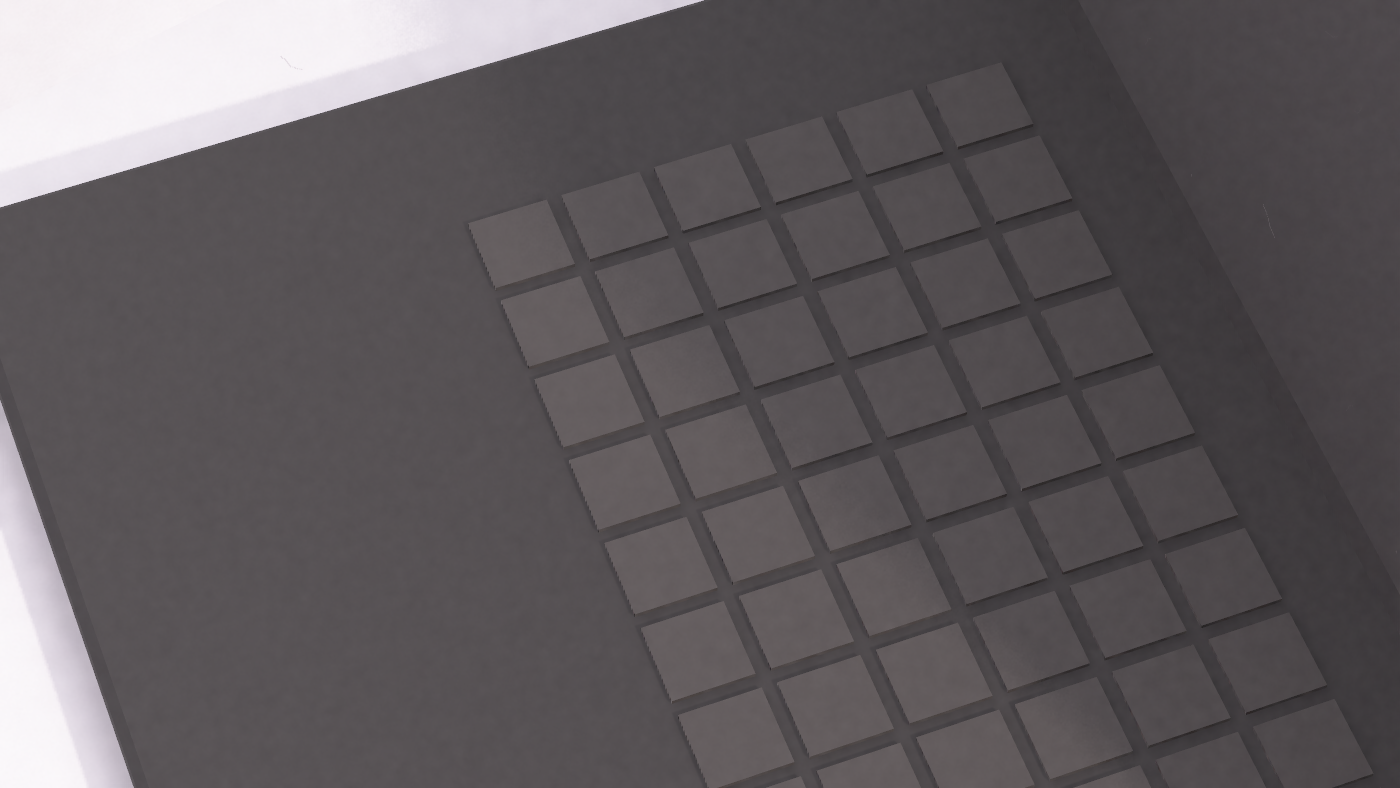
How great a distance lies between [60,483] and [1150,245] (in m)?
0.21

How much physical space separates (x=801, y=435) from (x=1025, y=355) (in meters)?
0.05

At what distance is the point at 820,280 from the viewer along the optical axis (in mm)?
799

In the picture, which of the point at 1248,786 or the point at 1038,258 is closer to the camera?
the point at 1248,786

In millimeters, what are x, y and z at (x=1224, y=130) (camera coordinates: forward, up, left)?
(776, 49, -97)

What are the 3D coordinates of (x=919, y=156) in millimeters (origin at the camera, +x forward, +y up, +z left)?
(813, 46, -43)

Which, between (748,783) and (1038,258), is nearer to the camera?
(748,783)

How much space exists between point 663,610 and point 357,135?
122mm

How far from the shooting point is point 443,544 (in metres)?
0.77

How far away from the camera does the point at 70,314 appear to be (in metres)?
0.79

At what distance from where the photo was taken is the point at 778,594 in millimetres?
760

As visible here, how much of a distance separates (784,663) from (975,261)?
0.10 meters

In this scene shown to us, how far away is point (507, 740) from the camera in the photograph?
0.74 metres

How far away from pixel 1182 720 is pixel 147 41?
0.834ft

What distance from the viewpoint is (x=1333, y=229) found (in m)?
0.74

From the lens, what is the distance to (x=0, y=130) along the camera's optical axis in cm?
83.1

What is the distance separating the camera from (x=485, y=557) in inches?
30.11

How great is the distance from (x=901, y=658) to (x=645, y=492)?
0.189 ft

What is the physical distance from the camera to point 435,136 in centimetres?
81.6

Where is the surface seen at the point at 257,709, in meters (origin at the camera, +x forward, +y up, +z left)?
(0.747, -0.056, 0.079)
